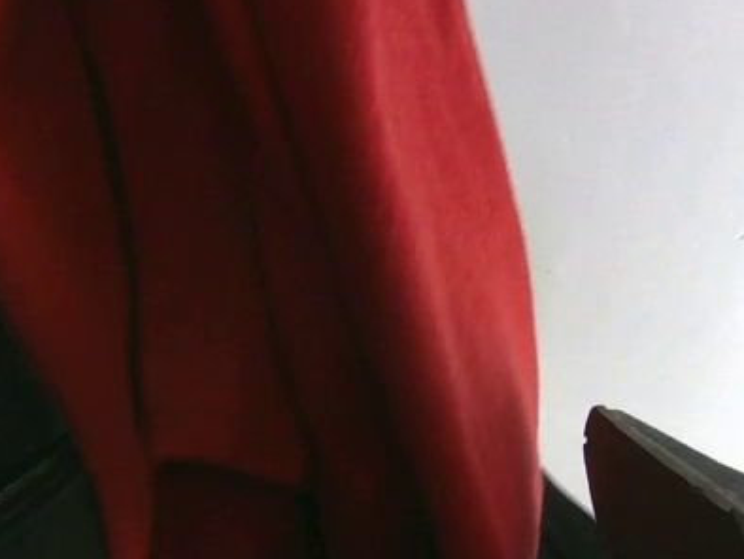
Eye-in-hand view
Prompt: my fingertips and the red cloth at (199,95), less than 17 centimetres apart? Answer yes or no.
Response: Yes.

